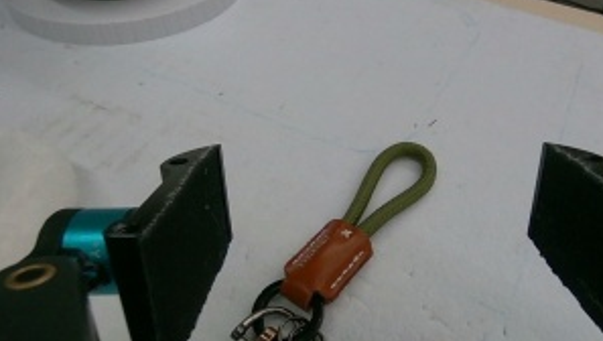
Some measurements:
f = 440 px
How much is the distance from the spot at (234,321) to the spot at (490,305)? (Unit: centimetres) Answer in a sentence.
The Euclidean distance from the spot at (234,321) to the spot at (490,305) measures 9.9 cm.
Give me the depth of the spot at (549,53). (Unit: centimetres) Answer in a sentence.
The spot at (549,53) sits 28.2 cm from the camera.
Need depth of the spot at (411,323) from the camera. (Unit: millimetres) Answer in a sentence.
The range from the camera to the spot at (411,323) is 161 mm.
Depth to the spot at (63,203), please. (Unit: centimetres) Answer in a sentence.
Along the camera's viewing axis, the spot at (63,203) is 21.0 cm out.
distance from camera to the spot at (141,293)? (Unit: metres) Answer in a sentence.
The camera is separated from the spot at (141,293) by 0.076 m.
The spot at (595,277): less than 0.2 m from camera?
Yes
